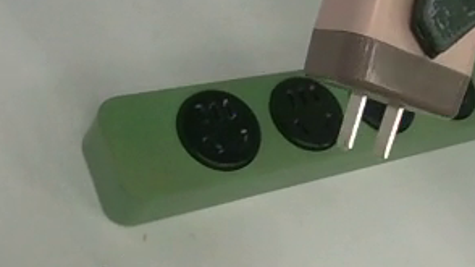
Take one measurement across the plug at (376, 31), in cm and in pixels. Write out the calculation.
Real size ≈ 4.3 cm
Endpoints: (319, 13), (473, 62)
Apparent size = √((473 − 319)² + (62 − 13)²) = 162 px
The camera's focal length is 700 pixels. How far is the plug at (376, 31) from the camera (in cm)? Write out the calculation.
Distance from the camera = focal length × real size / apparent size = 700 × 4.3 / 162 = 18.6 cm
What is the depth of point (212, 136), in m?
0.287
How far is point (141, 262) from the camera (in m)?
0.285
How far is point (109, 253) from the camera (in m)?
0.280
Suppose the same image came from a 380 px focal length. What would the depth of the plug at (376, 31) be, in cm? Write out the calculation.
Distance from the camera = focal length × real size / apparent size = 380 × 4.3 / 162 = 10.1 cm
